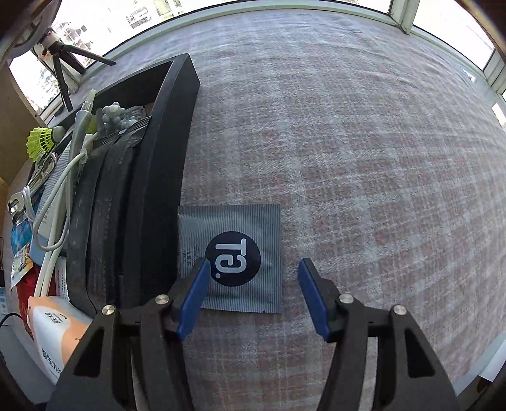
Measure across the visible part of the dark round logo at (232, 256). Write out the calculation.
True size ≈ 3.7 cm
Endpoints: (225, 232), (241, 284)
Size in the image = √((241 − 225)² + (284 − 232)²) = 54 px
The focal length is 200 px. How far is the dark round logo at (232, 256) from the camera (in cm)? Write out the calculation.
Distance = focal length × true size ÷ size in the image = 200 × 3.7 ÷ 54 = 13.7 cm
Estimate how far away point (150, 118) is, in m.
0.110
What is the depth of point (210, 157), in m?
0.149
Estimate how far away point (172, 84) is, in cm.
11.9
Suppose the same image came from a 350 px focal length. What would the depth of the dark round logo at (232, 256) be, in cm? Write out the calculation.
Distance = focal length × true size ÷ size in the image = 350 × 3.7 ÷ 54 = 24.0 cm
